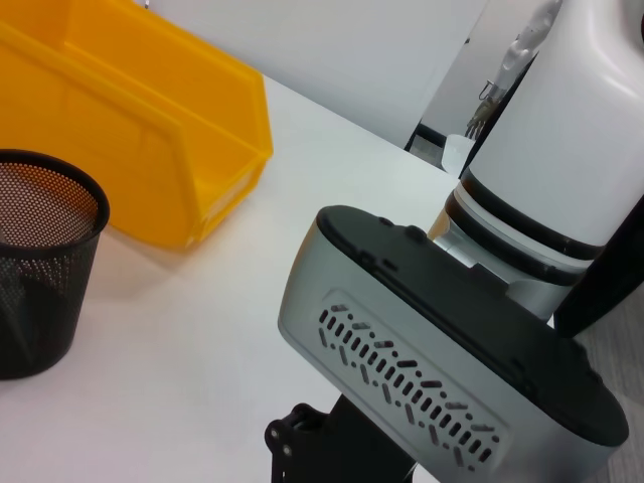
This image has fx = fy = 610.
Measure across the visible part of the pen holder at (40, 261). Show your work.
Physical size ≈ 12.0 cm
Opposite edges: (54, 158), (54, 364)
Size in the image = 364 - 158 = 206 px
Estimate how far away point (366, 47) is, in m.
0.79
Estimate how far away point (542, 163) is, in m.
0.18
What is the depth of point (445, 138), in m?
2.86
